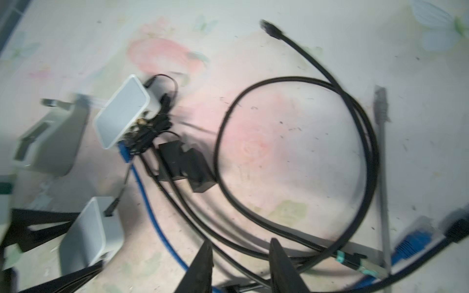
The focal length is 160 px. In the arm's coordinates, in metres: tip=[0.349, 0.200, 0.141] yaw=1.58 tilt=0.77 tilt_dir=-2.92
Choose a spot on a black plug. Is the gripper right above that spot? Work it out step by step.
Black plug: at (267, 26)
Going straight down, the gripper lands at: (257, 224)
Offset right in the picture ~ 0.031 m
Offset up in the picture ~ 0.284 m
Picture right, in the arm's axes = (cos(yaw), sin(yaw)) = (cos(1.58), sin(1.58)) = (-0.009, 1.000)
Picture up, in the arm's axes = (-sin(yaw), cos(yaw)) = (-1.000, -0.009)
Move = offset right * picture right + offset up * picture up = 0.031 * (-0.009, 1.000) + 0.284 * (-1.000, -0.009) = (-0.284, 0.028) m
Goal = tip + move = (0.349, 0.200) + (-0.284, 0.028) = (0.065, 0.228) m
Length of the move = sqrt((-0.284)**2 + 0.028**2) = 0.285 m
Lined up (within 0.02 m)? 0.285 >= 0.02, so no
